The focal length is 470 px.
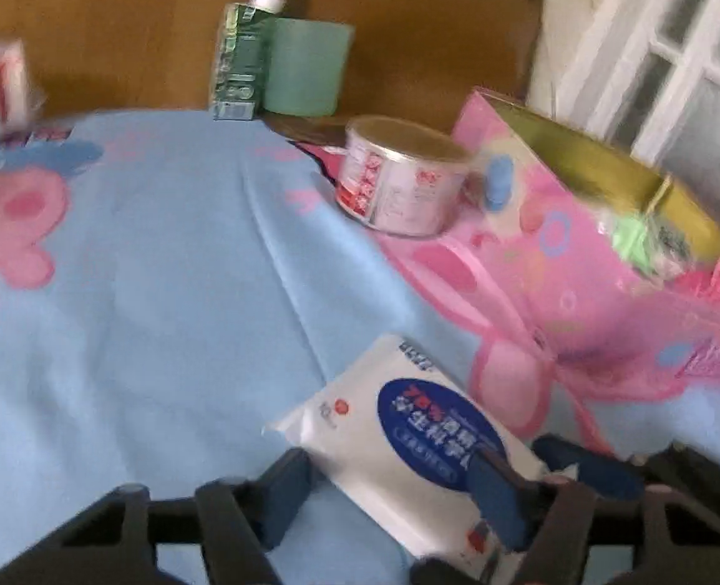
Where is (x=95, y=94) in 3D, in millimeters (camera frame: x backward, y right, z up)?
(-385, -270, 208)

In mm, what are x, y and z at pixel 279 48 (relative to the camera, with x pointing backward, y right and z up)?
(-384, -78, 228)

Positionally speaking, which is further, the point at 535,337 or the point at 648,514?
the point at 535,337

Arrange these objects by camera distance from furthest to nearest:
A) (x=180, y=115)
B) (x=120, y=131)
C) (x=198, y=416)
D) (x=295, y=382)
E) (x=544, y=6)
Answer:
(x=544, y=6)
(x=180, y=115)
(x=120, y=131)
(x=295, y=382)
(x=198, y=416)

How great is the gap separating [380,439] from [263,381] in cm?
5.2

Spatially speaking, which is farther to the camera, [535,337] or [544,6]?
[544,6]

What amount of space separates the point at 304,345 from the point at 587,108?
0.656 meters

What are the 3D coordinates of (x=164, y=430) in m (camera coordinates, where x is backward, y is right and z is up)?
(-0.145, -0.069, -0.046)

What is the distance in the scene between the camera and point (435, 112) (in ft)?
1.789

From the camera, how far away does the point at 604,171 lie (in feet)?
1.535

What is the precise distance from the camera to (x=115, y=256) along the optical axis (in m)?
0.207

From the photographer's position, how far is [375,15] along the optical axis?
44.1cm

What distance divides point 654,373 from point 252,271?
0.236 meters

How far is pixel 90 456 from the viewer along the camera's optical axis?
0.423 ft

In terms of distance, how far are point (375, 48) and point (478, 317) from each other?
37.8cm

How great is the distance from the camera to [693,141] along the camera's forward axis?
0.468 m

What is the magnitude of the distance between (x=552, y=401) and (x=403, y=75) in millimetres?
433

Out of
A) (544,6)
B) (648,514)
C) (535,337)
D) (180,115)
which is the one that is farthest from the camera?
(544,6)

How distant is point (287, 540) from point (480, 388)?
110 millimetres

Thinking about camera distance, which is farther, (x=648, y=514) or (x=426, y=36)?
(x=426, y=36)

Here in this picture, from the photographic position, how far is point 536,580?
0.056 metres

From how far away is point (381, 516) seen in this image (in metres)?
0.136

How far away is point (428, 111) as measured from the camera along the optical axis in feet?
1.772
